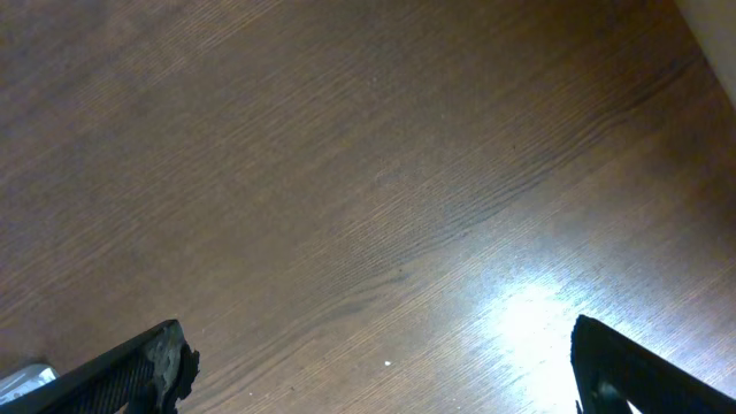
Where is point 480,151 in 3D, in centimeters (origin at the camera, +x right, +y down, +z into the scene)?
(11.0, -5.2, 35.6)

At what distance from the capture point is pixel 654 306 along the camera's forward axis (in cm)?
37.3

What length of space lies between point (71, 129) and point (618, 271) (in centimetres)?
53.1

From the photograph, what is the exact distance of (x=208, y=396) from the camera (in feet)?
1.124

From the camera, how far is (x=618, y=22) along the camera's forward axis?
36.2 cm

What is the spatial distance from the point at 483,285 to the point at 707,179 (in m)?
0.253

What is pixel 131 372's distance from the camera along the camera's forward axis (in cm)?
6.9

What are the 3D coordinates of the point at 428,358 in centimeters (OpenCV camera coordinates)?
(6.1, 14.7, 35.8)

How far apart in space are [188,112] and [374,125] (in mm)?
169

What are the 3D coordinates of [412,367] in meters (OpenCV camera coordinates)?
(0.046, 0.155, 0.357)

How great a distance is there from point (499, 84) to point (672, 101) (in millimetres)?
177

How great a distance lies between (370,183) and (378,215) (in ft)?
0.102

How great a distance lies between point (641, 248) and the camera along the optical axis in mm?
370

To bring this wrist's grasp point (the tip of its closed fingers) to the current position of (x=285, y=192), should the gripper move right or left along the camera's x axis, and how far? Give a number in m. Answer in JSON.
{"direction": "left", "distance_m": 0.072}

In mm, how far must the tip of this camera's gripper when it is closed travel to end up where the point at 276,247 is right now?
262

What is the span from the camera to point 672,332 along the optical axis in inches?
14.77

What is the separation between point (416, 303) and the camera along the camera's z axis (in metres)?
0.356

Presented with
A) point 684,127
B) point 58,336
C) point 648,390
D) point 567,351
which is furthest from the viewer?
point 684,127

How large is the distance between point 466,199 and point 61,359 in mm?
396

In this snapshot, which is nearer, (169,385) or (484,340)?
(169,385)

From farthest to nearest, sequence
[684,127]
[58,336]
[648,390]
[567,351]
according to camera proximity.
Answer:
[684,127] > [58,336] > [567,351] > [648,390]

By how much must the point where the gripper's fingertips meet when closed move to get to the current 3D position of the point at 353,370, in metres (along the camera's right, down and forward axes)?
(-0.010, 0.122, 0.258)

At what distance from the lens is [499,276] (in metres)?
0.361

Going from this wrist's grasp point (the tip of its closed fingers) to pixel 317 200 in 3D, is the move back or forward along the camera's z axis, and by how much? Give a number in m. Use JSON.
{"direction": "forward", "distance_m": 0.251}

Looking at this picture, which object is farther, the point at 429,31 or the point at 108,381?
the point at 429,31

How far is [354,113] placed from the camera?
346mm

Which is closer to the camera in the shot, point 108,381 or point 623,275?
point 108,381
